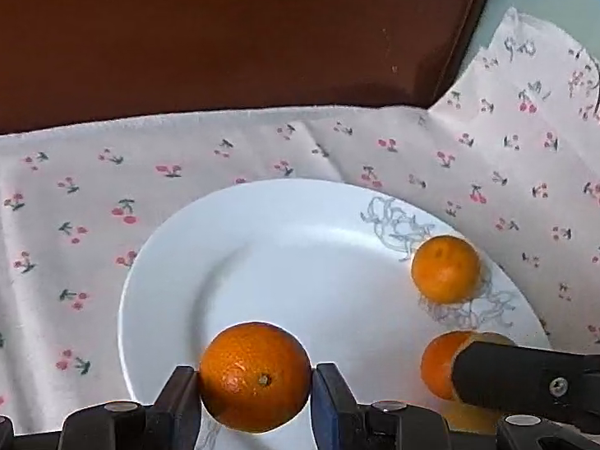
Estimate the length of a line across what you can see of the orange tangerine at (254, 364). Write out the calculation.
Actual span ≈ 2.7 cm
Edge pixels: (254, 322), (254, 433)
Apparent span = 433 − 322 = 111 px
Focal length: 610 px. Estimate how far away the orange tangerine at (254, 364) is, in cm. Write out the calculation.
Distance = focal length × actual span ÷ apparent span = 610 × 2.7 ÷ 111 = 14.8 cm
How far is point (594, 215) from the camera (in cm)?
35.2
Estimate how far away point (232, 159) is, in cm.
35.4
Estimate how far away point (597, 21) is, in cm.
33.7
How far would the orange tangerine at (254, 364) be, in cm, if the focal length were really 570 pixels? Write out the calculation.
Distance = focal length × actual span ÷ apparent span = 570 × 2.7 ÷ 111 = 13.9 cm
